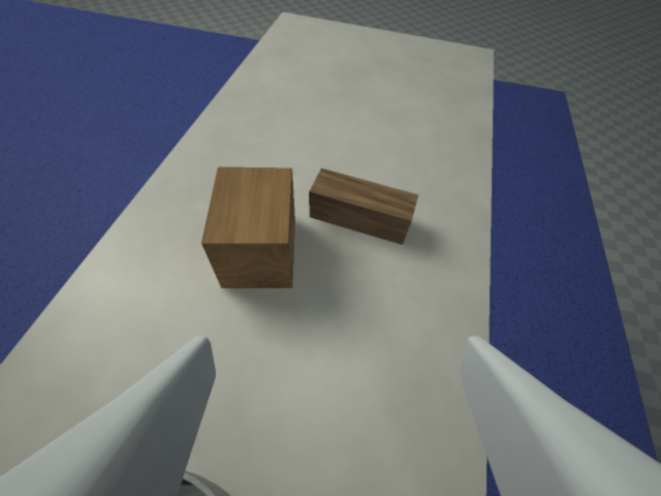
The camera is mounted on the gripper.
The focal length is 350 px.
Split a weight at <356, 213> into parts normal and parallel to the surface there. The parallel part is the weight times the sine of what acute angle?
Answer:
90 deg.
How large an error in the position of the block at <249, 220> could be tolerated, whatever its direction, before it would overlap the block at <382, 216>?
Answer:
0.014 m.
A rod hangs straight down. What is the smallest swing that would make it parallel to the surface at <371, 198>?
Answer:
90 deg.
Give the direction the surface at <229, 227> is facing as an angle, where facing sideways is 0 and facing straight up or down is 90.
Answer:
90 deg.
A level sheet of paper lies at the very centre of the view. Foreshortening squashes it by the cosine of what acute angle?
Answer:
34 deg.
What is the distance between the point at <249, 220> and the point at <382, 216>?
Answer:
0.118 m.
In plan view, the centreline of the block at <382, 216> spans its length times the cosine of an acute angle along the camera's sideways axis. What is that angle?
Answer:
19 deg.
